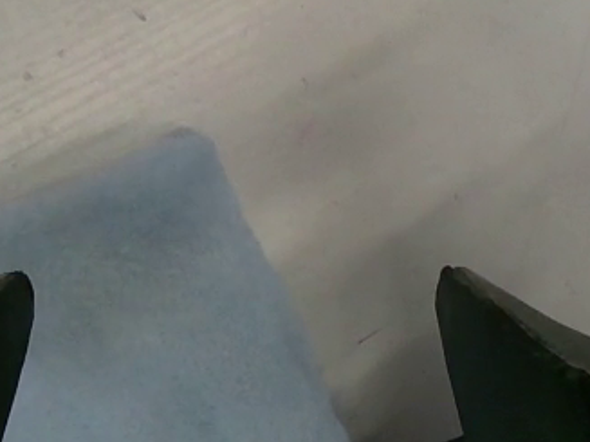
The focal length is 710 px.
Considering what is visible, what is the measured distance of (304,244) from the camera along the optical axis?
0.267 metres

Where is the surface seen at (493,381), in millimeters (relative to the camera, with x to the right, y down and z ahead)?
(32, 26, 116)

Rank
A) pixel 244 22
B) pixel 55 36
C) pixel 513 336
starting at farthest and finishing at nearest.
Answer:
1. pixel 244 22
2. pixel 55 36
3. pixel 513 336

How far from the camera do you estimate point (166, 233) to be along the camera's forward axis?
0.818ft

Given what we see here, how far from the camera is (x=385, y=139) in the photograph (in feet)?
0.906

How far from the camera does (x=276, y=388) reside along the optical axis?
0.878ft

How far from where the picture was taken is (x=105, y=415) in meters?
0.246

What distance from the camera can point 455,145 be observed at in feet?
0.943

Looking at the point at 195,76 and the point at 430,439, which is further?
the point at 430,439

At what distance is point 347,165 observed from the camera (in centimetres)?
27.1

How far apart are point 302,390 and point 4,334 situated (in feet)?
0.517

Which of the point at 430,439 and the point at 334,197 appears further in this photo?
the point at 430,439

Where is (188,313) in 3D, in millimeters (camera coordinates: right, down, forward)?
(-38, 32, 254)

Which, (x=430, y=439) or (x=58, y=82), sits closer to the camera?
(x=58, y=82)

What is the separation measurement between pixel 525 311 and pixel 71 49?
0.585 feet

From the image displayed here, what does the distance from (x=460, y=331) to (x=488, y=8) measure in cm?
19.6

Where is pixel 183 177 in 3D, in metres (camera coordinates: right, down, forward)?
(-0.040, -0.016, 0.250)

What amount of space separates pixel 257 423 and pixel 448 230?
0.350ft

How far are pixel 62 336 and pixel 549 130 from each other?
0.214 m

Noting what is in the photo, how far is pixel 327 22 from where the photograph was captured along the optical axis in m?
0.265

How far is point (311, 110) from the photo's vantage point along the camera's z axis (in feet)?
0.868

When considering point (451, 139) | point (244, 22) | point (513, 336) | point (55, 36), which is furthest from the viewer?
point (451, 139)

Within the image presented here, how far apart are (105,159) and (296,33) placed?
8.5 cm
